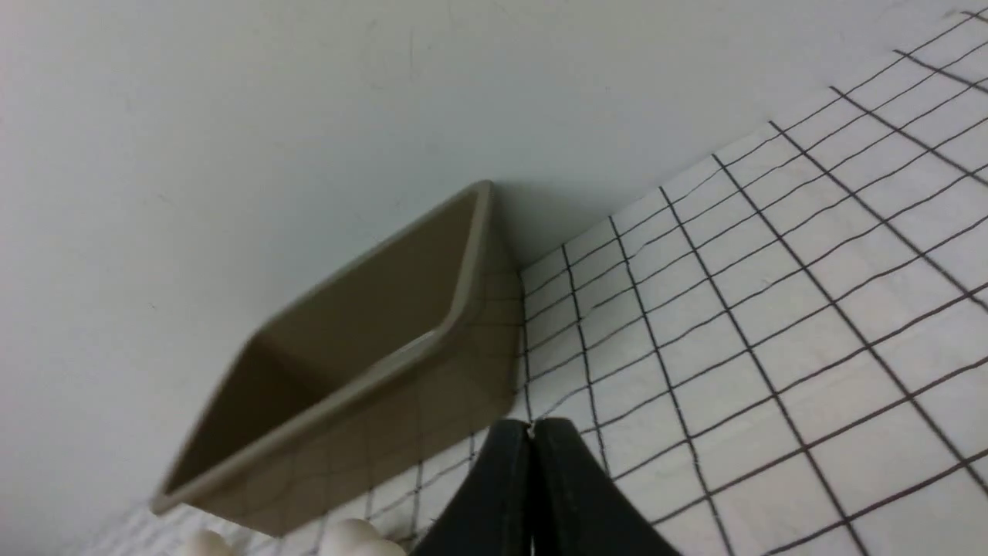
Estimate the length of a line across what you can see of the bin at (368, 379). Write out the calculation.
Real size ~ 31.7 cm
Opposite edges: (159, 514), (518, 279)
Size in the image = sqrt((518 - 159)**2 + (514 - 279)**2) = 429 px
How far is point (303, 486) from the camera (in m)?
0.509
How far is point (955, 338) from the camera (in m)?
0.305
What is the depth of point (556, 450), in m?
0.101
